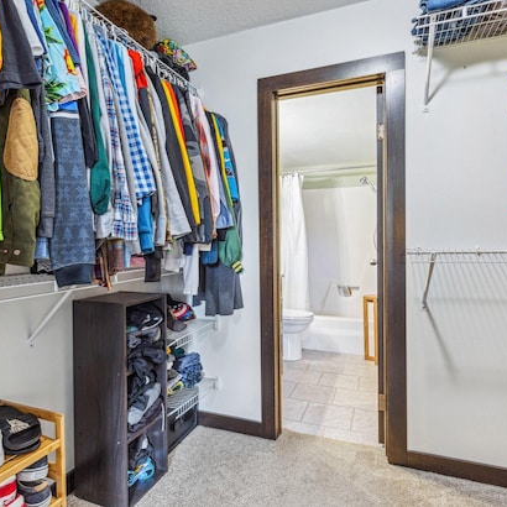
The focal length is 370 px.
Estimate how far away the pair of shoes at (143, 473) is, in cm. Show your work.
Edges: (127, 477), (155, 466)
Real span across the line of sight ≈ 13.4 cm
Span in pixels = √((155 - 127)² + (477 - 466)²) = 30 px
Distance from the camera = focal length × real span / span in pixels = 370 × 13.4 / 30 = 165.3 cm
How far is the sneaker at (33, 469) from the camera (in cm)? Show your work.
Edges: (16, 479), (48, 460)
Real span across the line of sight ≈ 12.0 cm
Span in pixels = √((48 - 16)² + (479 - 460)²) = 37 px
Distance from the camera = focal length × real span / span in pixels = 370 × 12.0 / 37 = 120.0 cm
